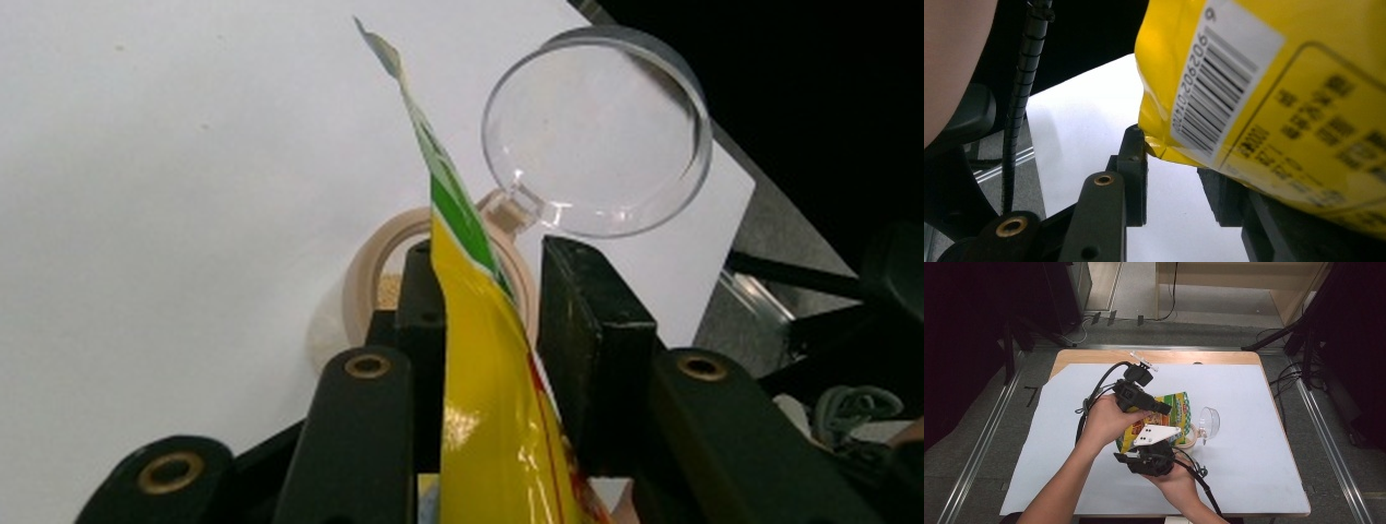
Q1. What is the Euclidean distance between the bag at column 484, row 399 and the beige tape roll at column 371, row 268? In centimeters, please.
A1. 12.6

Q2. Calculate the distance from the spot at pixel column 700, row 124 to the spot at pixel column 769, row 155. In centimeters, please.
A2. 111.6

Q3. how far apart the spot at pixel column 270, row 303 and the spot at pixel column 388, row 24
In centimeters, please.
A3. 20.3

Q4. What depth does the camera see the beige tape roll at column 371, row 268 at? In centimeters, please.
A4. 20.2

